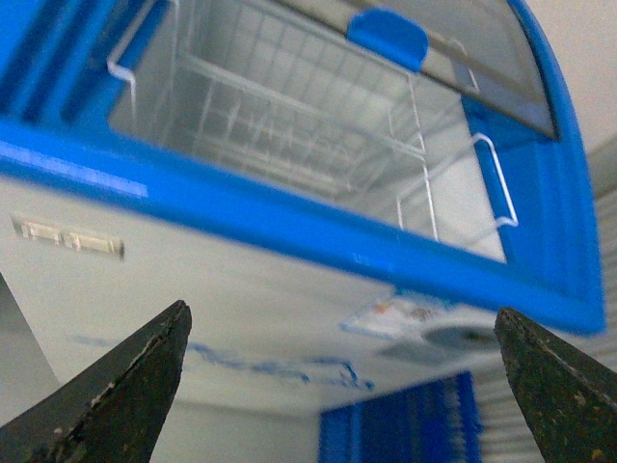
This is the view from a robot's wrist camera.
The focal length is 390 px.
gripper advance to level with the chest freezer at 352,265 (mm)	112
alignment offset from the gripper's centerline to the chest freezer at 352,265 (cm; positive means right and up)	[+1.8, -6.0]
